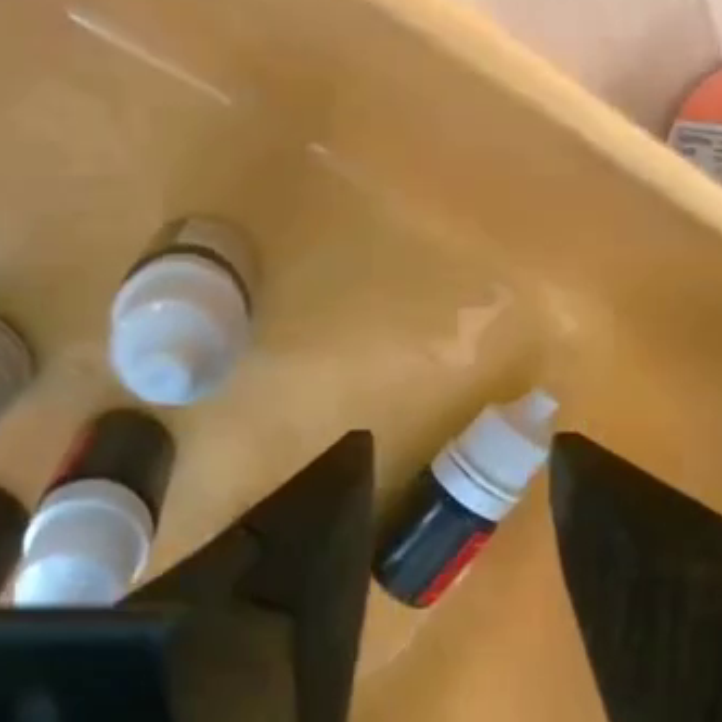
### For a robot that picked up the white-capped bottle at 181,311, which way would it carry it to reach the white cap at 484,467, left or right in the frame?
Right.

### Is the white cap at 484,467 narrow enough for fingers limited to a 30 millimeters opening?
Yep.

### in the image, relative to the little bottle at 89,534, is the white cap at 484,467 left or right?
Right.

### Within the camera frame, is the little bottle at 89,534 situated up or down from the white-capped bottle at 181,311?
Down.

### If a person carried the white-capped bottle at 181,311 to the white cap at 484,467, would they be moving it farther from the camera or closer to the camera?
Farther.

### Which way in the image, up or down, should the robot move the white-capped bottle at 181,311 to put it at the white cap at 484,467?
Down.

